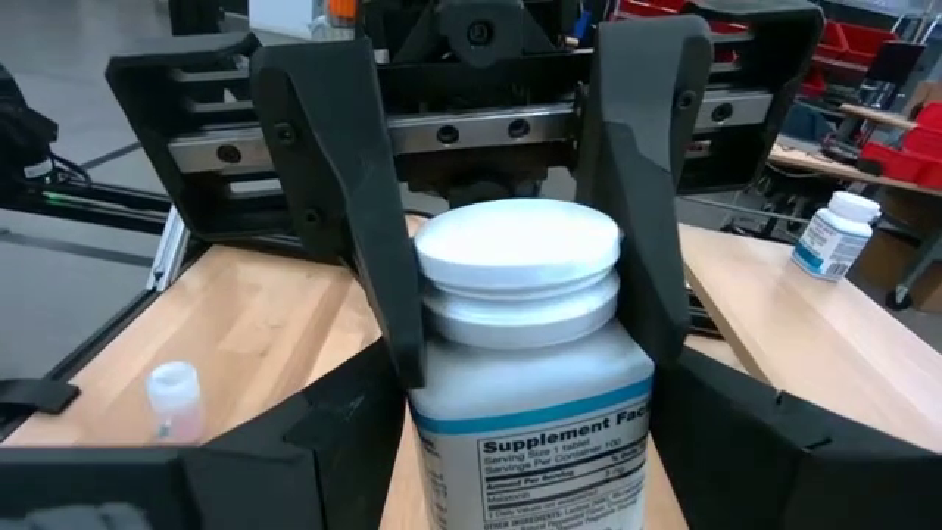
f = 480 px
- How far must the fingertips go to be at the cap near (518, 253)?
1: 8.2 centimetres
2: 3.7 centimetres
- 2: 3.7 centimetres
